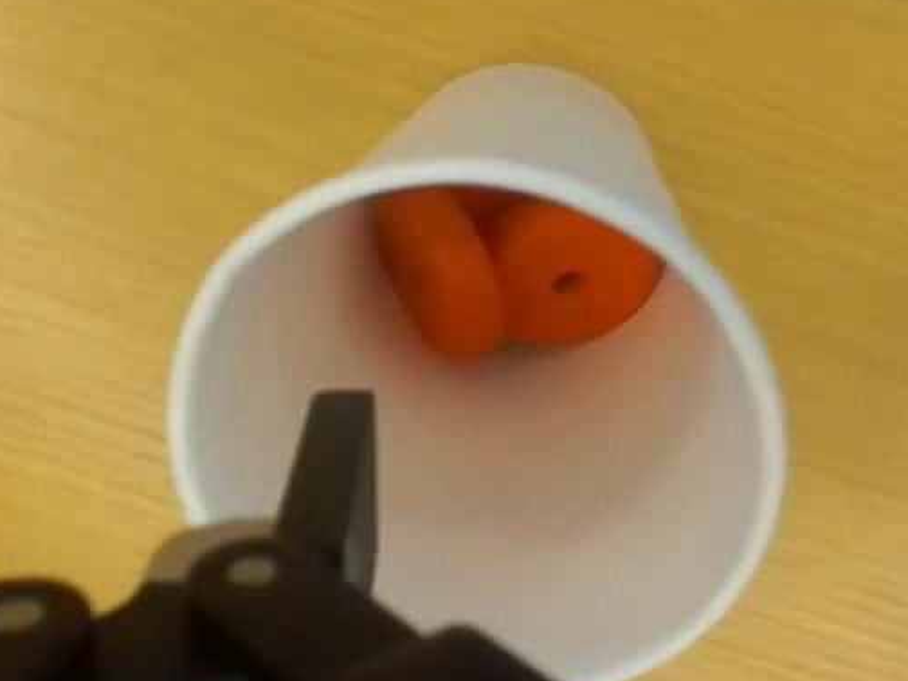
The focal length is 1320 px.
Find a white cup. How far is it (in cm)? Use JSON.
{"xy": [568, 503], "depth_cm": 23.6}
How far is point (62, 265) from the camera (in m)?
0.304
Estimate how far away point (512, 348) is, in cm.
28.4
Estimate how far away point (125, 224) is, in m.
0.298
